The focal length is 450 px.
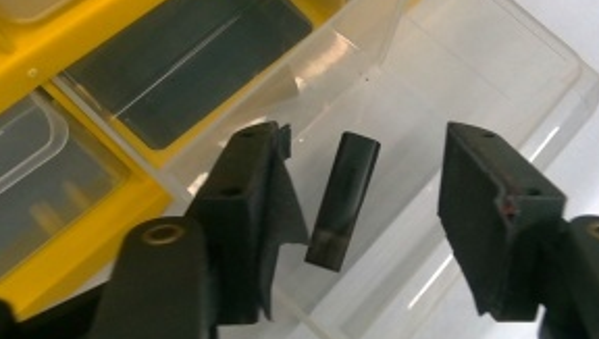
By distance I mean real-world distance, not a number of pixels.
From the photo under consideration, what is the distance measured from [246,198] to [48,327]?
36 mm

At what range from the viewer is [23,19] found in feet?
0.38

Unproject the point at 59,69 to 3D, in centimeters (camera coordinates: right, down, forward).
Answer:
(-6.3, -2.6, 12.5)

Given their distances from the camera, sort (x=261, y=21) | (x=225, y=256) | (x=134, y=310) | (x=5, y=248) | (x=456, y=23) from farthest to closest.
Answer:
(x=456, y=23) > (x=261, y=21) > (x=5, y=248) > (x=225, y=256) > (x=134, y=310)

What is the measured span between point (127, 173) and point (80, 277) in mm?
50

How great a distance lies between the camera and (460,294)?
211 mm

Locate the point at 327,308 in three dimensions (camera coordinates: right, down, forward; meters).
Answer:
(0.013, 0.066, 0.210)

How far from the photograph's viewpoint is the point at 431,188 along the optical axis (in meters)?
0.23

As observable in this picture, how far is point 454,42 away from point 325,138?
97mm

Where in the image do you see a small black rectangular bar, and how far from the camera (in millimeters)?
(344,202), 194 millimeters

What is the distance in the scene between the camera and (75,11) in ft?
0.40

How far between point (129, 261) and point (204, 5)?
194 mm

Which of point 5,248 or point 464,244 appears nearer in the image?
point 464,244

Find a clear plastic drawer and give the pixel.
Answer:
(481,75)

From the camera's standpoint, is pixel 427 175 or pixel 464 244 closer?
pixel 464 244

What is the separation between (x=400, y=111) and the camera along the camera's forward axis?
0.24 meters

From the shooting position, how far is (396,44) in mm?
257

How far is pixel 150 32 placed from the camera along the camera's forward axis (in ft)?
0.77

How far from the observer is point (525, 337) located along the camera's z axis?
8.04 inches
